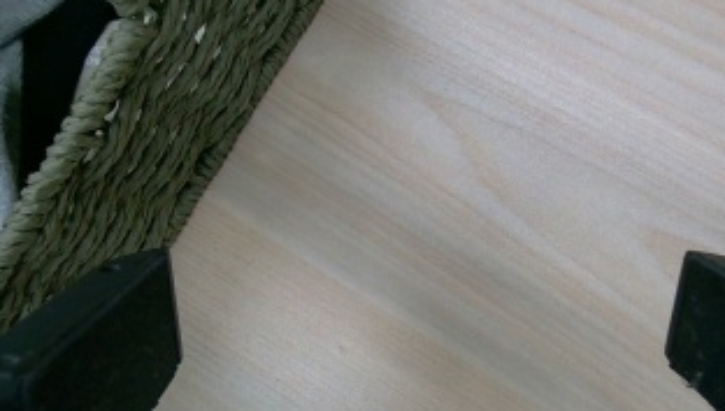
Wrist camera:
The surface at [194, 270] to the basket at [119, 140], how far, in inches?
2.5 in.
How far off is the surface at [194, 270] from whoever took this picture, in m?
0.176 m.
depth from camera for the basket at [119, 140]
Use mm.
124 mm.
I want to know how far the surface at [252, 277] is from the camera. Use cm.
17.3 cm.
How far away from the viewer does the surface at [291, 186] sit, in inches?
6.9 in.
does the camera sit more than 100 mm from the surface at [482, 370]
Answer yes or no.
Yes.
